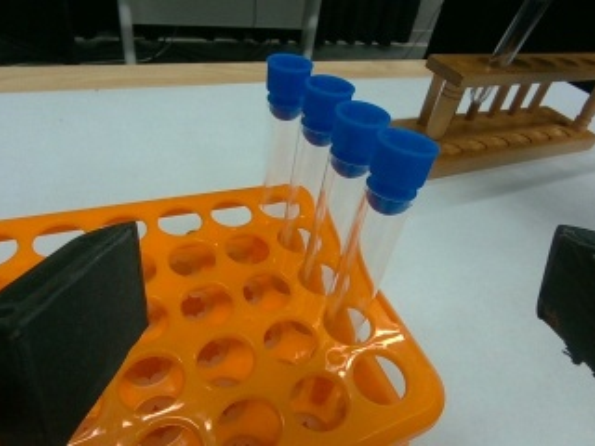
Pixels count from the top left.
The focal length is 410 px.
The segment joining the orange tray at (393, 411) and point (562, 73) has a length of 12 inches.
In this image, the depth of point (218, 153) is roughly 12 inches.
The direct distance between point (218, 108) and point (218, 153) works out to 3 inches.
